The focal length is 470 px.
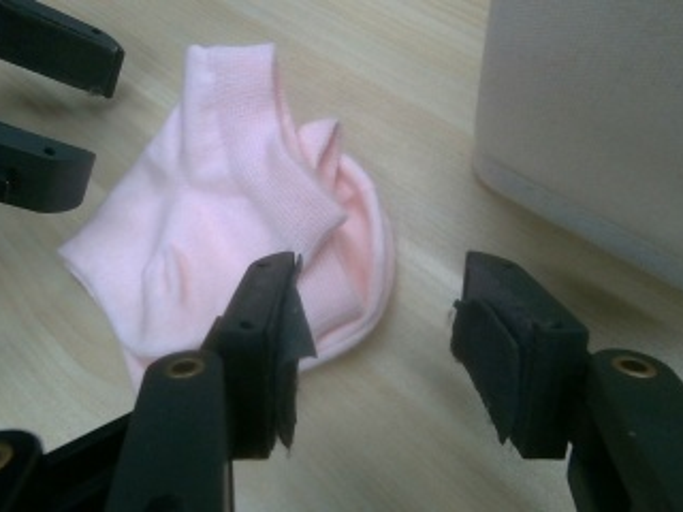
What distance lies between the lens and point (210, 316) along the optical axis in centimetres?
11.6

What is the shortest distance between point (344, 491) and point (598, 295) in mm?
88

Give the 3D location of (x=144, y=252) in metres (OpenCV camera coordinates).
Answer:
(-0.062, -0.001, 0.144)

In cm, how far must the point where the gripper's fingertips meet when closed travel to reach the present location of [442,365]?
3.7

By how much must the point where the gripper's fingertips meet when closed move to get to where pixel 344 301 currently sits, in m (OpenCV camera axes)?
(-0.007, 0.007, 0.021)

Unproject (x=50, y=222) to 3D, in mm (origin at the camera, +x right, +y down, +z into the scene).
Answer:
(-112, -13, 175)

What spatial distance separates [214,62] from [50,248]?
0.313 ft

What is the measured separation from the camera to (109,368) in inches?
5.91

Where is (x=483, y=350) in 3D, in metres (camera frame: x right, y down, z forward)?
(0.025, 0.017, 0.083)

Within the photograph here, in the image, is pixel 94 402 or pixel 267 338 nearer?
pixel 267 338

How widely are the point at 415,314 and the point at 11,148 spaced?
12.2 cm

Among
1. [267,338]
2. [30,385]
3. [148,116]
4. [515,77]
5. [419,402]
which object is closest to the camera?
[267,338]

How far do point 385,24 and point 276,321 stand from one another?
147mm

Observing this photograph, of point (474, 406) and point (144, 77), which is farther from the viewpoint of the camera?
point (144, 77)

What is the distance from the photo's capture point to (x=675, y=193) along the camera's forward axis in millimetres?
101

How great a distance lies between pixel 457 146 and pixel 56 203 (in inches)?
5.06

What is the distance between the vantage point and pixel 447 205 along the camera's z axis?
5.79 inches

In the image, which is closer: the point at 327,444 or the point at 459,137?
the point at 327,444

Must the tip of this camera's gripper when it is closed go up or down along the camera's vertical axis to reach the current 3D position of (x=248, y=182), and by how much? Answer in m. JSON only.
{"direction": "up", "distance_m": 0.028}

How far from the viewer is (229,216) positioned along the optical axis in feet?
0.449

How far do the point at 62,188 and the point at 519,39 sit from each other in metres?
0.131

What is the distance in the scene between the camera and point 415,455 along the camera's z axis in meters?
0.124

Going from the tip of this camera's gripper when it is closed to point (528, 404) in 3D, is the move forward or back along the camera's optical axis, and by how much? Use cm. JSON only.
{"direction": "back", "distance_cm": 4.3}

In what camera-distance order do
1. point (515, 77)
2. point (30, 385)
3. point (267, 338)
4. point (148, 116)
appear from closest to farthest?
point (267, 338) < point (515, 77) < point (30, 385) < point (148, 116)

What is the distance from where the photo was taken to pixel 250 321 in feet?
0.234

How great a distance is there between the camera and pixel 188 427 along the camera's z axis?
54mm

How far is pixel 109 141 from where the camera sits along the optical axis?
0.184 meters
